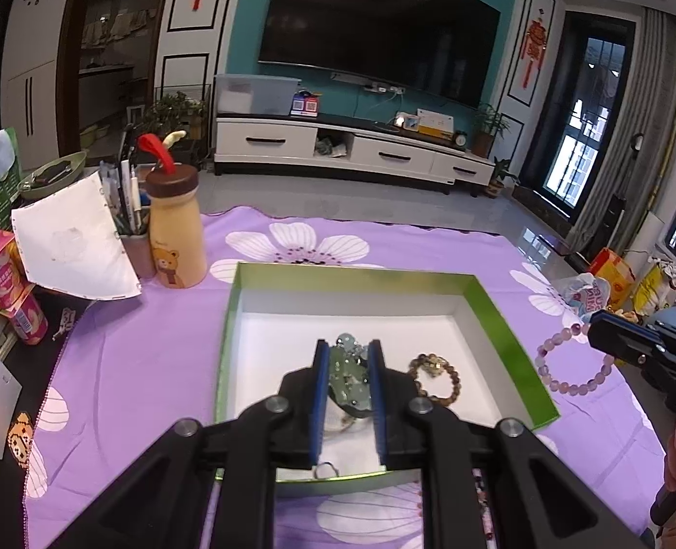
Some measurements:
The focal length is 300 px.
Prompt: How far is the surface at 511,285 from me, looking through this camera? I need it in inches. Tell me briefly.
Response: In camera coordinates, the surface at 511,285 has a depth of 18.9 in.

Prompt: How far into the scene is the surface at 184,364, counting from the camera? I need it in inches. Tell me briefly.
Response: In this image, the depth of the surface at 184,364 is roughly 10.1 in.

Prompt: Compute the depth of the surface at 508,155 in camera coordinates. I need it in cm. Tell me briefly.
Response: The camera is separated from the surface at 508,155 by 229.4 cm.

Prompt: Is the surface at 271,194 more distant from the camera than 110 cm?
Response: Yes

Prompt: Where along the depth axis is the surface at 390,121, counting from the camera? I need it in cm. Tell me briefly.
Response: The distance between the lens and the surface at 390,121 is 197.4 cm.

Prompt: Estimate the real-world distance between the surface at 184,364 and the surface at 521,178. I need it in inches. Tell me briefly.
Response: The surface at 521,178 lies at a distance from the surface at 184,364 of about 125.1 in.

